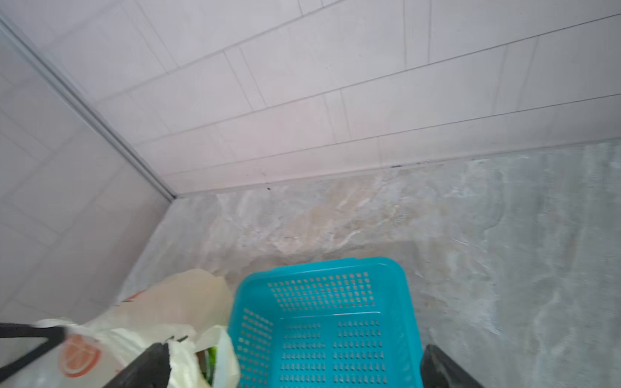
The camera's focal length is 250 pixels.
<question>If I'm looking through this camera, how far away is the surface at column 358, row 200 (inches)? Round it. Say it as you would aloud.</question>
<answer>Twenty-three inches.</answer>
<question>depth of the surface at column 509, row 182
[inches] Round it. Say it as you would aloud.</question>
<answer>Nineteen inches.</answer>
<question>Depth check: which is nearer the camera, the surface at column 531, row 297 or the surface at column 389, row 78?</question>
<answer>The surface at column 531, row 297.</answer>
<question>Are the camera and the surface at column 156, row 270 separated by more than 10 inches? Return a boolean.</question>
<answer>True</answer>
